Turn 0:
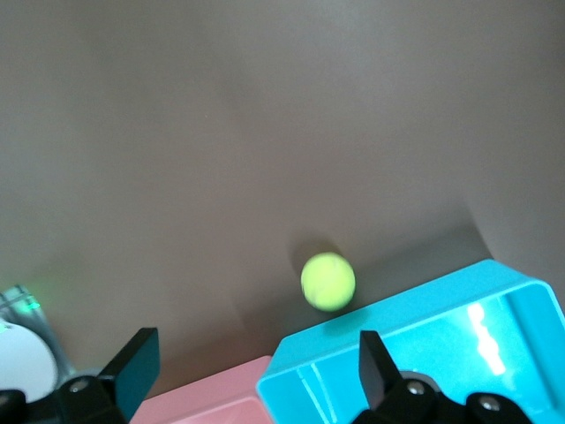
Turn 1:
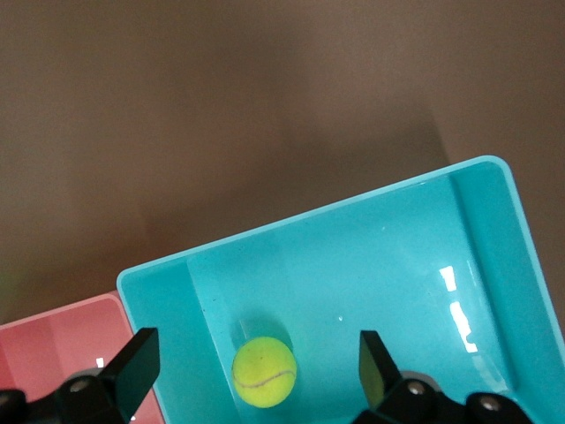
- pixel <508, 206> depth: 233 millimeters.
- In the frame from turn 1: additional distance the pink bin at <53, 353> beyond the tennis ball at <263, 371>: 130 millimeters.
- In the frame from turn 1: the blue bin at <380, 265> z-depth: 341 millimeters.
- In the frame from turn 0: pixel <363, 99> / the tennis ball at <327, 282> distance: 222 millimeters.
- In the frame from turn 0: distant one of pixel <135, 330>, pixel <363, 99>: Pixel <135, 330>.
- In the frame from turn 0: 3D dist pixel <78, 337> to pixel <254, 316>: 292 millimeters.
